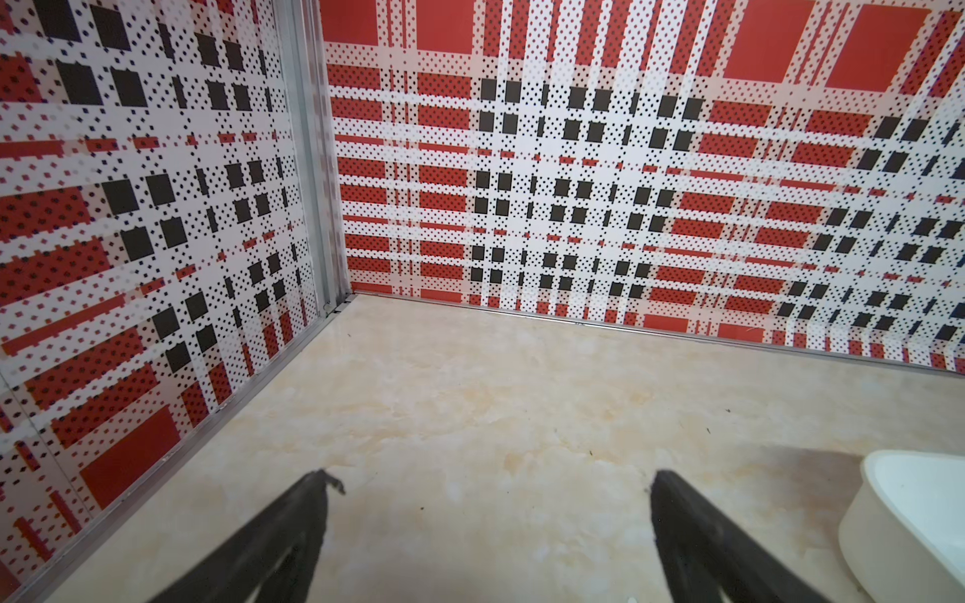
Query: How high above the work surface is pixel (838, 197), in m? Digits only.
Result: 0.193
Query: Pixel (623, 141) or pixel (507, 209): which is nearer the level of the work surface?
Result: pixel (507, 209)
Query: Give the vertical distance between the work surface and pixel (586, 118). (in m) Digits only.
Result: 0.262
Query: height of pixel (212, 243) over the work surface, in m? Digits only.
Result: 0.132
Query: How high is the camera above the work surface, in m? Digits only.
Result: 0.242
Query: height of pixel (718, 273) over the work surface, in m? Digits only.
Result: 0.082
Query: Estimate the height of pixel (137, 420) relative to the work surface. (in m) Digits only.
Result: 0.017
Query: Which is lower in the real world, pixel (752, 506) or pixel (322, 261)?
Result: pixel (752, 506)
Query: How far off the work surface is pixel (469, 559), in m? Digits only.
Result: 0.000
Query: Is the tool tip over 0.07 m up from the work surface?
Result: yes
